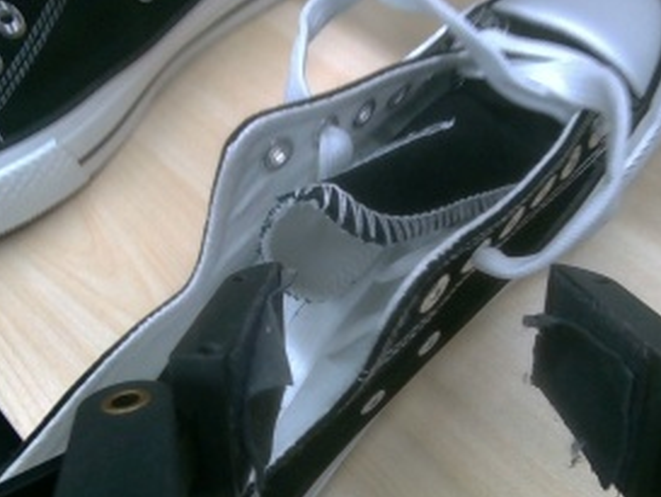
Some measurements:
- Where along the depth axis is the spot at pixel (427, 488), counting from the camera?
- ~0.164 meters
- For this image, determine the depth of the spot at pixel (628, 59).
- ~0.158 meters
- what depth is the spot at pixel (211, 415) at
- ~0.071 meters
